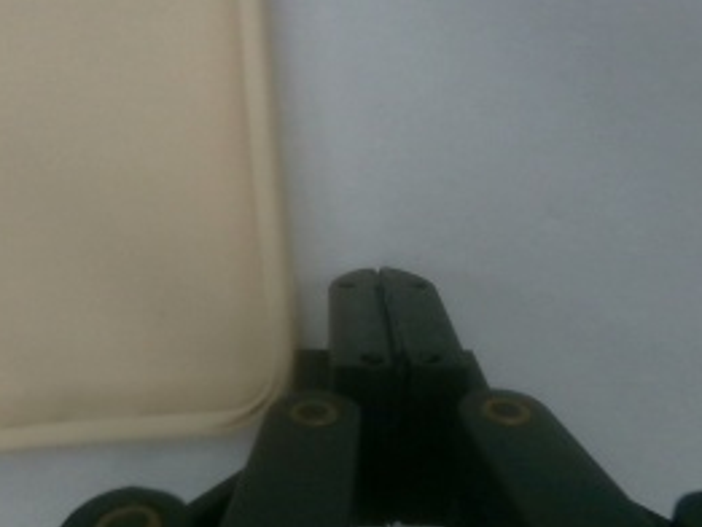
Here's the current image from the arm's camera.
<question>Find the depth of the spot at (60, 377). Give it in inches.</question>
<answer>4.4</answer>
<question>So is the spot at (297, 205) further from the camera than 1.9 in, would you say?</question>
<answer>yes</answer>
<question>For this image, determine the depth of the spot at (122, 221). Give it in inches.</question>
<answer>4.4</answer>
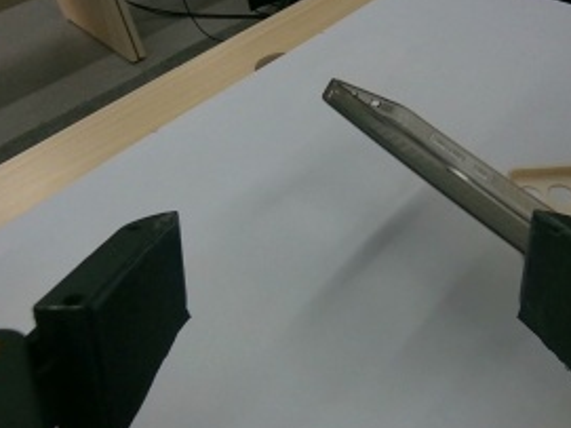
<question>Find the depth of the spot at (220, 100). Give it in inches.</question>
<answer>16.1</answer>
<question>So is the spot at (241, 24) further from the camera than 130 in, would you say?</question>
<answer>no</answer>
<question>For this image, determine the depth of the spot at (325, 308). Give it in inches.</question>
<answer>10.6</answer>
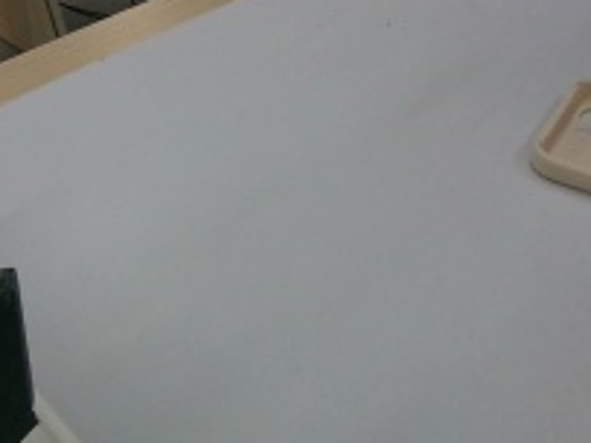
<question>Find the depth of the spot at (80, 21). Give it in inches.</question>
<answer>78.1</answer>
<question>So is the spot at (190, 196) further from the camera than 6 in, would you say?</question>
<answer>yes</answer>
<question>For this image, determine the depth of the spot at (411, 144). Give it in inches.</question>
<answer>13.1</answer>
